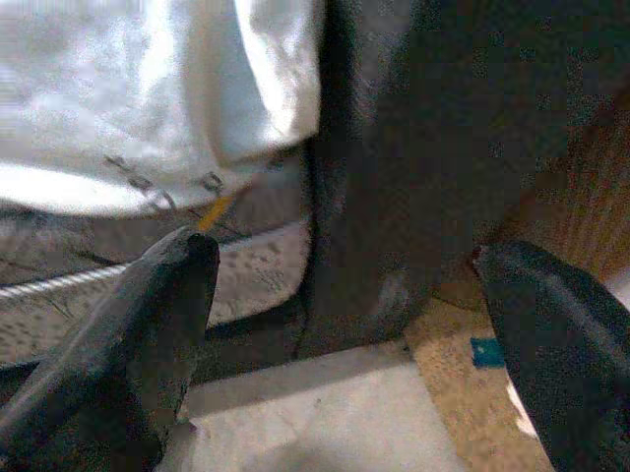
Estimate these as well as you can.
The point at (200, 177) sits 258 millimeters from the camera.
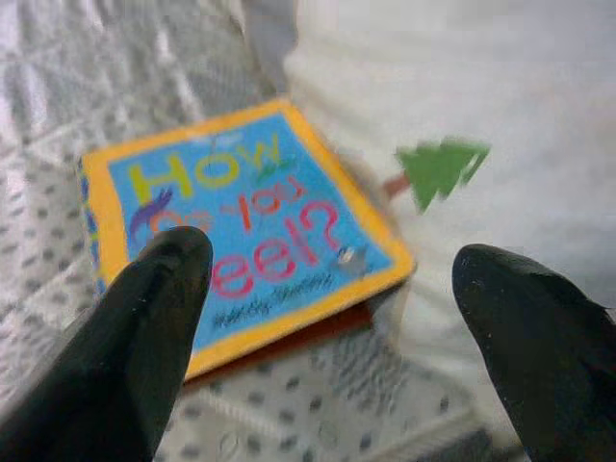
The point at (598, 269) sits 201 millimeters from the camera.
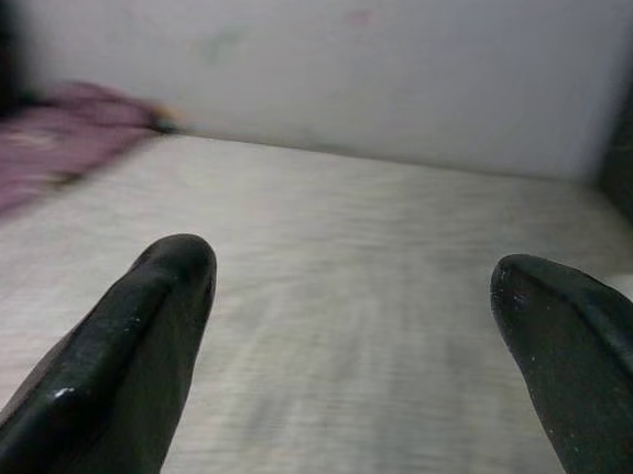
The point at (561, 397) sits 76 millimeters from the camera.
